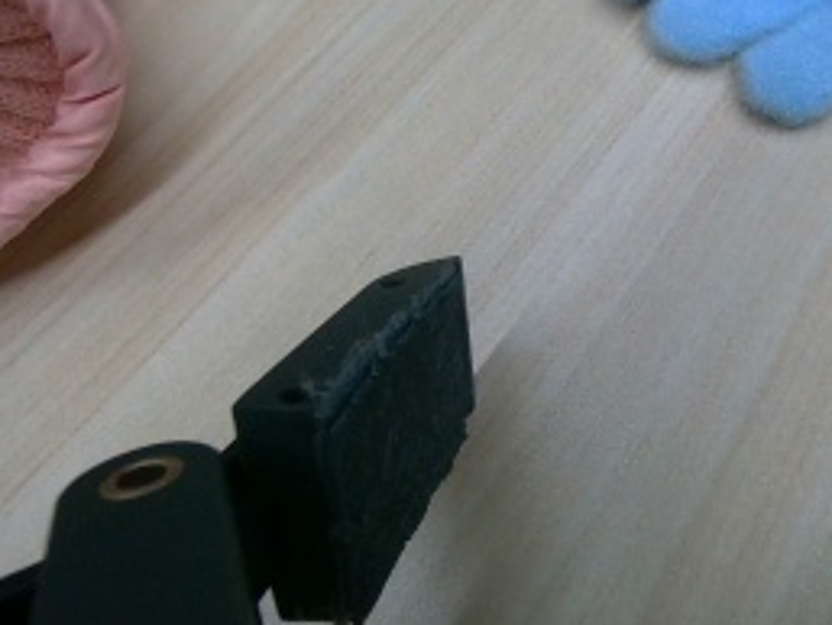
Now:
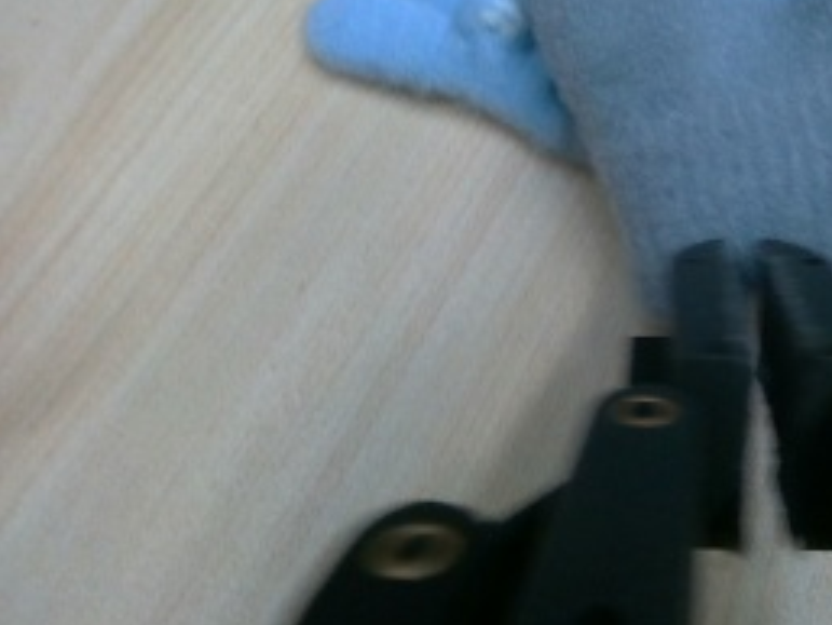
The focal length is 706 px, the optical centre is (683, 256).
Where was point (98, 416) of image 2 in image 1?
[313, 201]
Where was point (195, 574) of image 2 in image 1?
hidden
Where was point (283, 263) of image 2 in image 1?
[479, 97]
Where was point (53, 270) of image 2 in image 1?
[293, 90]
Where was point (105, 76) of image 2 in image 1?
out of view
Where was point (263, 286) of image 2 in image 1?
[460, 113]
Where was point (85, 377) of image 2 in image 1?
[307, 170]
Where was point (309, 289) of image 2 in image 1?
[499, 119]
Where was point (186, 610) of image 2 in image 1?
hidden
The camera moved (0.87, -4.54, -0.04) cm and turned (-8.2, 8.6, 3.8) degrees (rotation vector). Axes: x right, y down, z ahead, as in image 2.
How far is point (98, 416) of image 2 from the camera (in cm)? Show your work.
Same point in image 1: (313, 201)
Lens distortion: small
Without the rotation = (313, 201) rotated by (8.2, -8.6, -3.8) degrees = (149, 118)
Parallax in y = 118 - 416 = -298 px
Pixels from centre = 118 - 256 = -138 px
Depth = (focal length × move down - pixels from centre × move ahead) / parallax = (706 × (-4.54) - (-138) × (-0.04)) / (-298) = (-3205.24 - 5.52) / (-298) = -3210.76 / (-298) = 10.8 cm
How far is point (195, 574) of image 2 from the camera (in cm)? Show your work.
Same point in image 1: hidden, so can't triangulate
Estimated depth ≈ 10.2 cm
